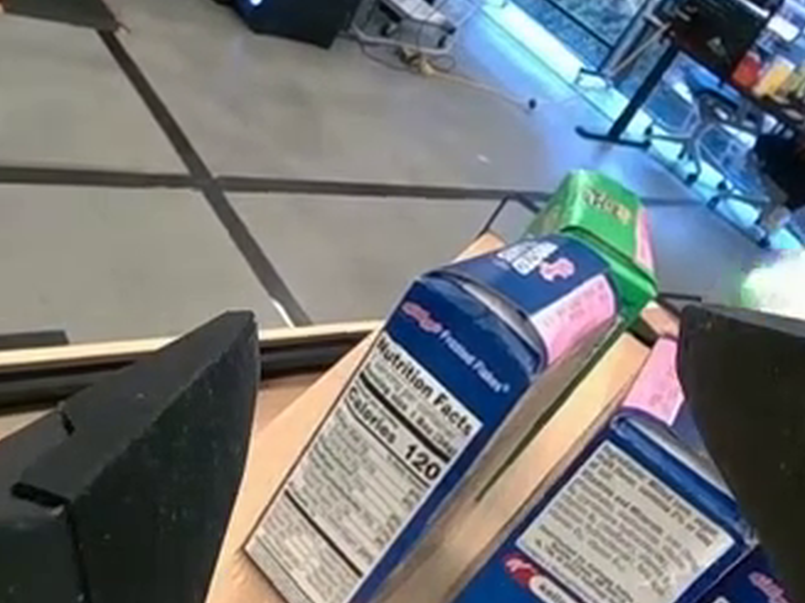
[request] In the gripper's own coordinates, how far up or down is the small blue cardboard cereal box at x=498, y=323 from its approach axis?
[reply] Down by 4.1 cm
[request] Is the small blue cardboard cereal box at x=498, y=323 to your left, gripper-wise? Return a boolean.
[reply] False
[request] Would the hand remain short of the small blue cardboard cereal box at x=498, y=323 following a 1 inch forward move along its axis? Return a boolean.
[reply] True
